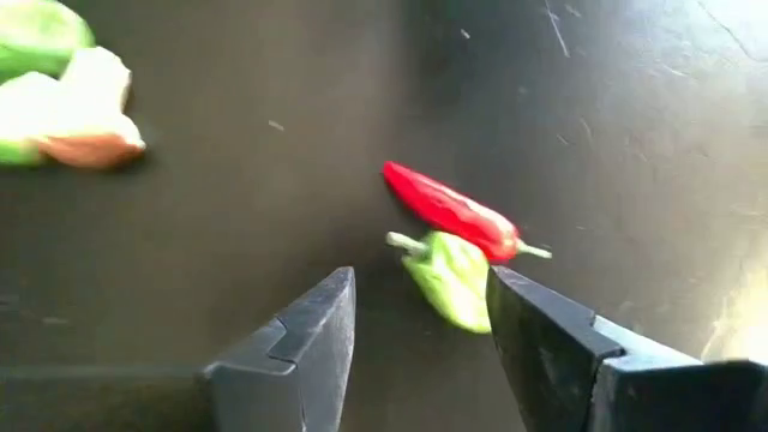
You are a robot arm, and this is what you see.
<question>If a waterline drawn on the image rose steadily from its bottom edge, which of the red pepper at (450, 210) or the green pepper at (448, 279) would it reach first?</question>
<answer>The green pepper.</answer>
<question>Viewing this photo on a small screen that starts at the top and scrolls down, which of the red pepper at (450, 210) or the green pepper at (448, 279) comes into view first?</question>
<answer>The red pepper.</answer>
